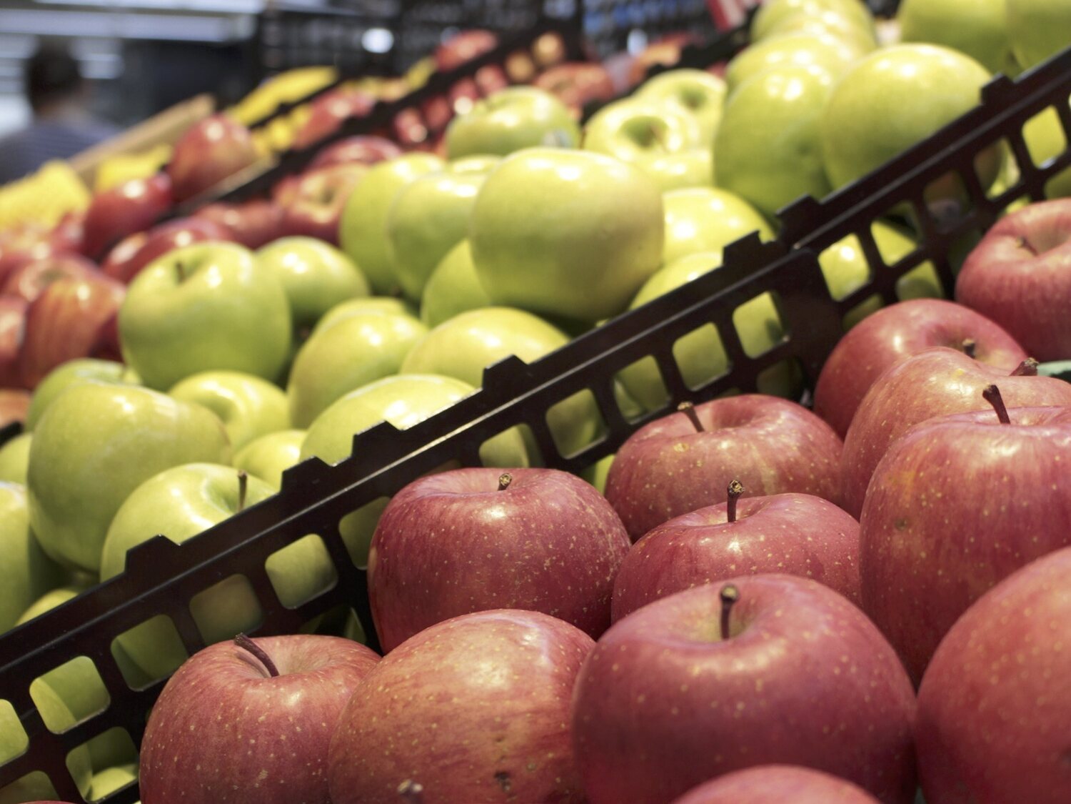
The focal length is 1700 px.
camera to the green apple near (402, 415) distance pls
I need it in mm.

644 millimetres

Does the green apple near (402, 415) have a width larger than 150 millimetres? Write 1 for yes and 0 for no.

0

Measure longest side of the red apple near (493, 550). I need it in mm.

83 millimetres

